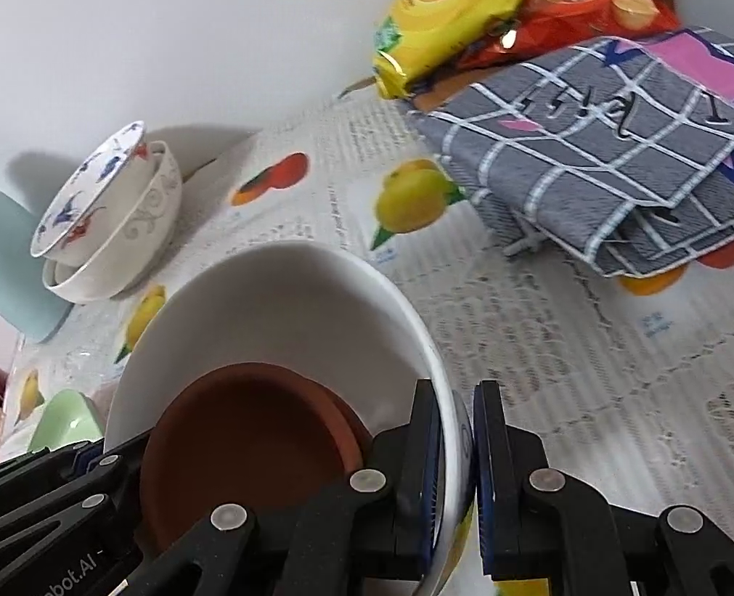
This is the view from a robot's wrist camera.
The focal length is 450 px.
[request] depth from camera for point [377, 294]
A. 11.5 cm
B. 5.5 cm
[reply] A
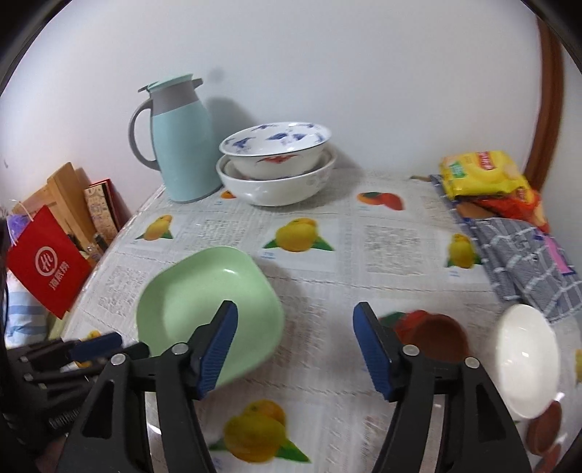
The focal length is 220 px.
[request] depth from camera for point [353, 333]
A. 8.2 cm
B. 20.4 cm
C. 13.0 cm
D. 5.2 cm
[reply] B
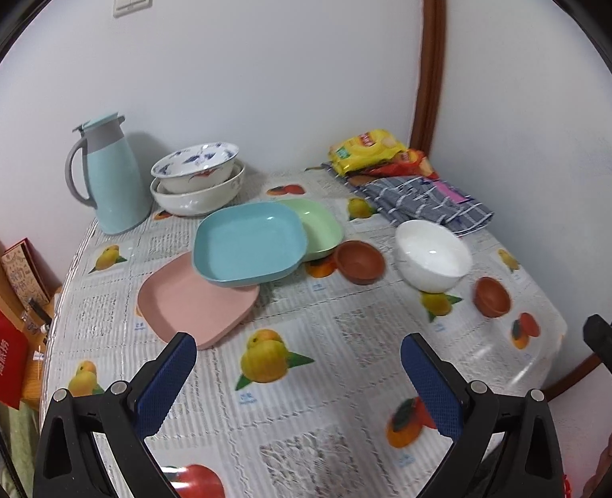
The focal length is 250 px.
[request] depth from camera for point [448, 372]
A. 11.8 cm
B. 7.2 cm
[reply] B
